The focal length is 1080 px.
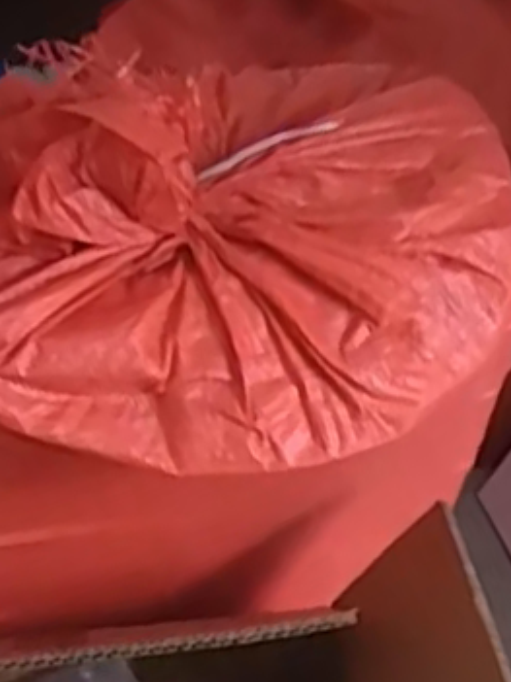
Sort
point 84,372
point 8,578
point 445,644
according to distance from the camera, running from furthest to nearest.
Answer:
point 8,578, point 445,644, point 84,372

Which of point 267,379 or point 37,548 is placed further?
point 37,548

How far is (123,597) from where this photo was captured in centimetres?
74.0

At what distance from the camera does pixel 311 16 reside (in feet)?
4.17

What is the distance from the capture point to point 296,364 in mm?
592

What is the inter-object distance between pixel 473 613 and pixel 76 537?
250 millimetres

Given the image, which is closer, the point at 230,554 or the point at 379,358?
the point at 379,358

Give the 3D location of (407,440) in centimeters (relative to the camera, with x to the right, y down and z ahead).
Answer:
(10.0, 6.6, 71.6)

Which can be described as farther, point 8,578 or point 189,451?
point 8,578

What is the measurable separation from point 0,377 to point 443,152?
29.7 centimetres

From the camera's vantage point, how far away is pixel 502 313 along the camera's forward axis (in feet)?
2.06

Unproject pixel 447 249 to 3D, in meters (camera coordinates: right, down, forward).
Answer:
(0.106, -0.050, 0.617)

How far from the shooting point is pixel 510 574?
1140mm

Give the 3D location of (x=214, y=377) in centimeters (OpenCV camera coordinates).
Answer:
(-2.2, 2.0, 57.3)

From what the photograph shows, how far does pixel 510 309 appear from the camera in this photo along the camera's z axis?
2.107ft

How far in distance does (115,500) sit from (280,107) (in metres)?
0.28

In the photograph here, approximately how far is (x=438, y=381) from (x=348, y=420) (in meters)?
0.06

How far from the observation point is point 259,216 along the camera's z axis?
0.60m

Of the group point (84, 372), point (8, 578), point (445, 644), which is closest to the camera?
point (84, 372)

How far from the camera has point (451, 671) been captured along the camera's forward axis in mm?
615

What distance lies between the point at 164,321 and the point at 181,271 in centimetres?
4.1

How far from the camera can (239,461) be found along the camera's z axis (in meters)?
0.57
